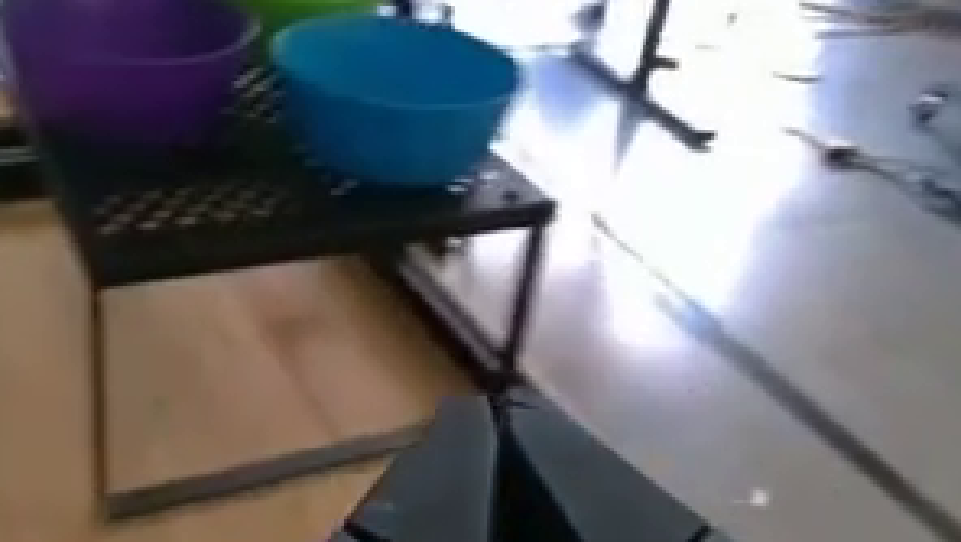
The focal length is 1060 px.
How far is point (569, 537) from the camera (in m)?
0.076
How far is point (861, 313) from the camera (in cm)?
235.7
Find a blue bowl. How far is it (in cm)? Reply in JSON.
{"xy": [423, 69], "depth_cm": 53.6}
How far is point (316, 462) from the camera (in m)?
0.514
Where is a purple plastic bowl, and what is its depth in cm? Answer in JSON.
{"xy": [118, 30], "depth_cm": 54.2}
